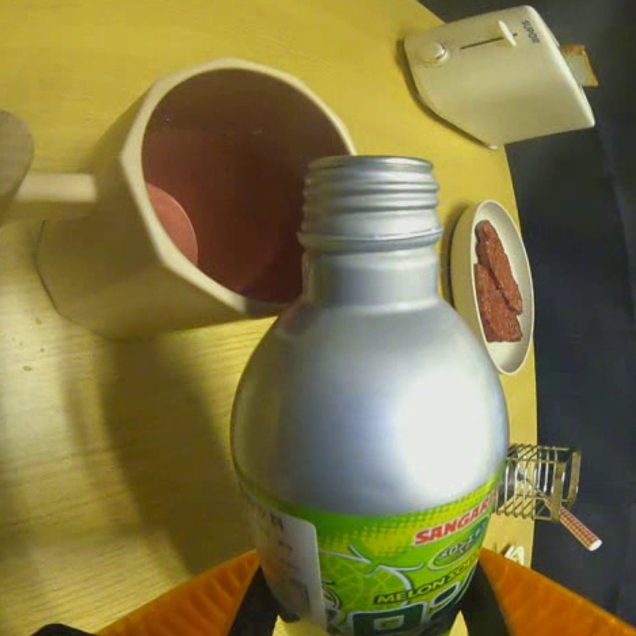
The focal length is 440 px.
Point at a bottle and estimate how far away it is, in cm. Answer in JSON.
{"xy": [368, 404], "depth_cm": 7.8}
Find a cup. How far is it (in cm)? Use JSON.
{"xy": [168, 255], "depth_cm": 9.7}
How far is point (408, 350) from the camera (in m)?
0.081
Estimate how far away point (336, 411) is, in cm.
7.8
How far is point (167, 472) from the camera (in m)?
0.210
